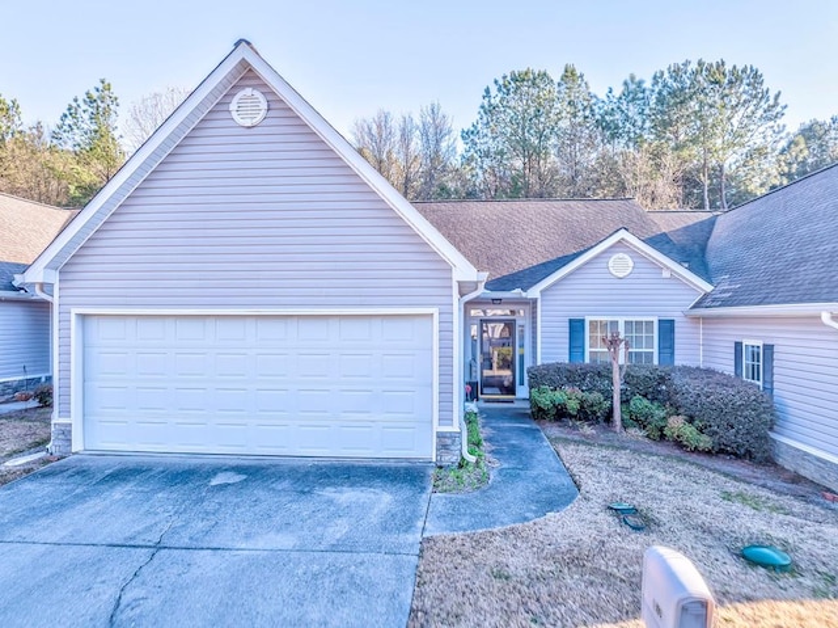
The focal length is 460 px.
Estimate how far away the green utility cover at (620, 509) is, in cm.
544.1
